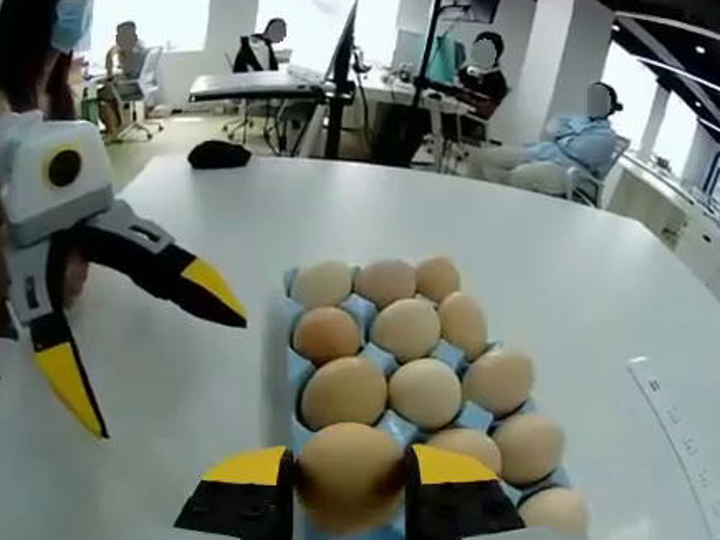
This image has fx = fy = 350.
[request] Who's farther from the camera here, the round white table @ <128, 423> or the brown egg @ <350, 474>?
[reply] It's the round white table.
[request] Who's farther from the camera here, the spot at <101, 388> or the spot at <134, 108>?
[reply] It's the spot at <134, 108>.
[request] Who's farther from the camera here, the spot at <431, 431> or the spot at <308, 231>?
[reply] It's the spot at <308, 231>.
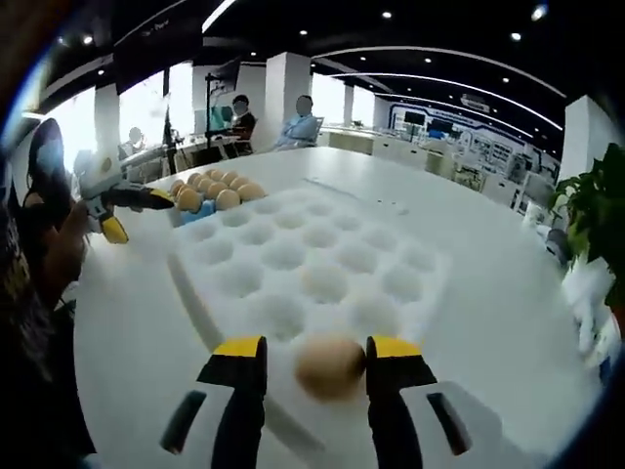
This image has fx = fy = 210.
[request] Who's farther from the camera here, the blue egg tray @ <205, 209> or the brown egg @ <331, 365>?
[reply] It's the blue egg tray.
[request] Who's farther from the camera here, the white tray @ <293, 264> or the spot at <360, 361>?
[reply] It's the white tray @ <293, 264>.
[request] Who's farther from the camera here, the spot at <396, 288> or the spot at <284, 323>?
[reply] It's the spot at <396, 288>.
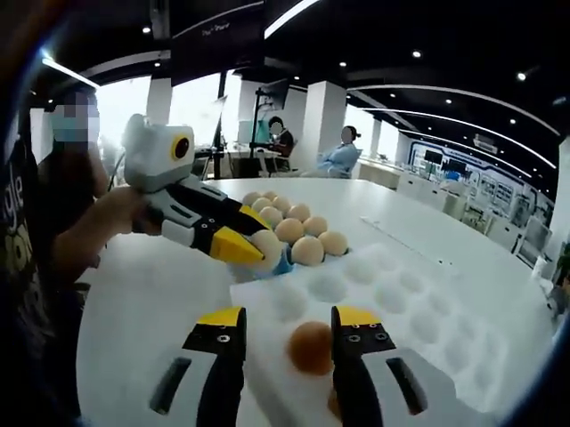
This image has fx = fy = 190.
[request] Who's farther from the camera here, the spot at <272, 298> or the brown egg @ <310, 346>?
[reply] It's the spot at <272, 298>.
[request] Who's farther from the camera here, the spot at <271, 335> or the spot at <138, 240>?
[reply] It's the spot at <138, 240>.
[request] Who's farther from the camera here, the spot at <386, 134> or the white tray @ <392, 293>?
[reply] It's the spot at <386, 134>.
